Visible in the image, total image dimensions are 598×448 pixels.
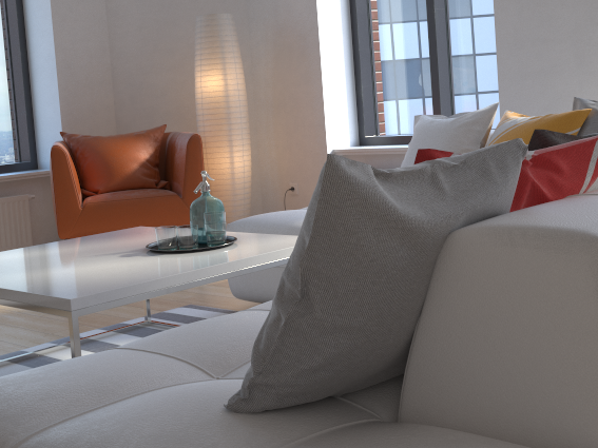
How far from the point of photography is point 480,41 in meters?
5.83

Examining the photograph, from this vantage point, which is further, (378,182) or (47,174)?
(47,174)

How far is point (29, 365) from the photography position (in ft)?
11.7

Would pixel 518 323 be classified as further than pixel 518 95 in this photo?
No

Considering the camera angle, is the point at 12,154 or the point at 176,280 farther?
the point at 12,154

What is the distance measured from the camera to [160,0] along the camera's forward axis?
647 centimetres

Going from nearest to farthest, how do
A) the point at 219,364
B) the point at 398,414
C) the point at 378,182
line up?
the point at 378,182 < the point at 398,414 < the point at 219,364

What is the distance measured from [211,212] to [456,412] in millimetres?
1947

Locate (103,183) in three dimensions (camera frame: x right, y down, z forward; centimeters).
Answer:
(-117, -24, 557)

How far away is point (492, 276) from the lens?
55.9 inches

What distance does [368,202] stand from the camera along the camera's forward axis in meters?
1.35

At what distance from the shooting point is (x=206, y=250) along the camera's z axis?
3235mm

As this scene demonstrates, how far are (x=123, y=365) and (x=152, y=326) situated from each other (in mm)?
2206

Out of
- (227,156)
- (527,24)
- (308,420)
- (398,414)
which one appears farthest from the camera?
(227,156)

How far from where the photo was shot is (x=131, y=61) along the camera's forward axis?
21.4 ft

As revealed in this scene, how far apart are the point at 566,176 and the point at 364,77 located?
4.63 metres

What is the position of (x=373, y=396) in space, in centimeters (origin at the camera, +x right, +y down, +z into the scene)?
(13, 30, 166)

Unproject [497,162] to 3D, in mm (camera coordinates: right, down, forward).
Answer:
(337, -105, 1601)

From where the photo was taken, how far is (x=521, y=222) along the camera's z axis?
1414 millimetres

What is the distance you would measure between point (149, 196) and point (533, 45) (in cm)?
231

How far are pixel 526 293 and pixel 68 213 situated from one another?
421 cm

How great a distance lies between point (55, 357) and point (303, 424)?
2351 mm

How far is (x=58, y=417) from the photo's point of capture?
1.62 meters
